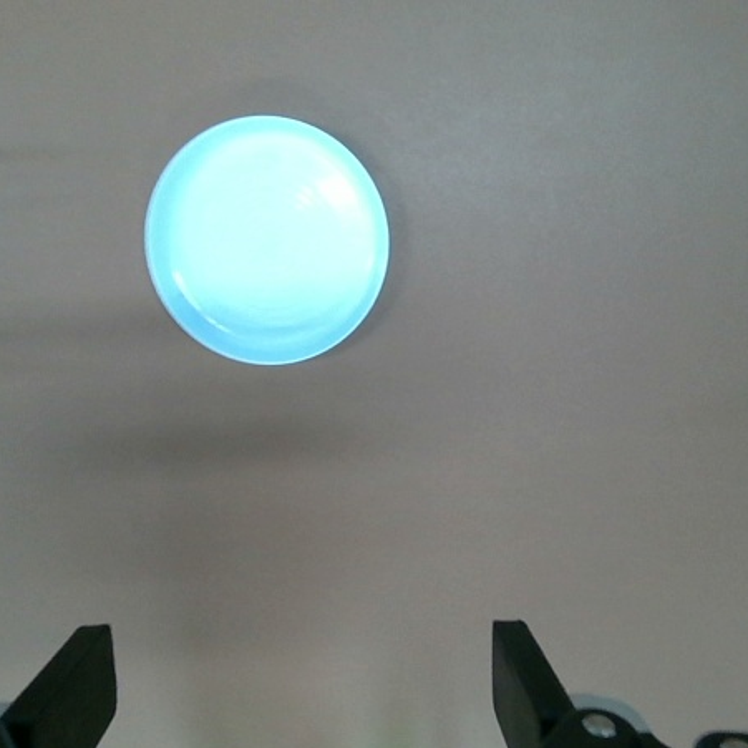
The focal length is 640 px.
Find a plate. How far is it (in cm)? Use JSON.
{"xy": [266, 239], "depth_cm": 50.2}
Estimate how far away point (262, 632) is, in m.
0.60
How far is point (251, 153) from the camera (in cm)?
48.3
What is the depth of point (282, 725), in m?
0.63
